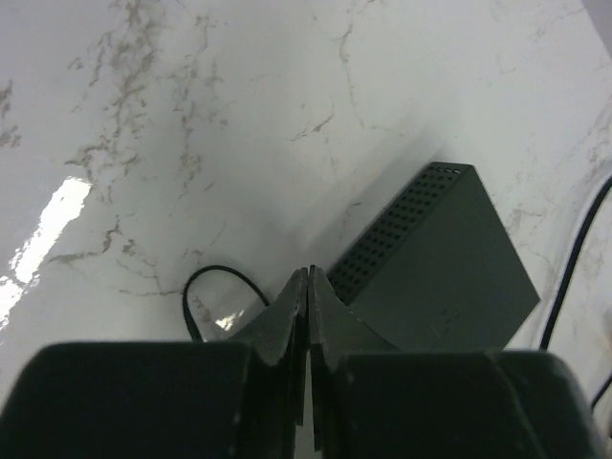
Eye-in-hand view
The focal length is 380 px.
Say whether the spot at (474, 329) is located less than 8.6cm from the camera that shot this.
no
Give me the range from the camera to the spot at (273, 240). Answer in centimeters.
15.5
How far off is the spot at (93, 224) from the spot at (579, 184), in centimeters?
27.1
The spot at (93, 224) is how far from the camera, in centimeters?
12.6
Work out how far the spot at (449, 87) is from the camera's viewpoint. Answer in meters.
0.178
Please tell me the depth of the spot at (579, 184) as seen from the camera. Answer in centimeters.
23.7
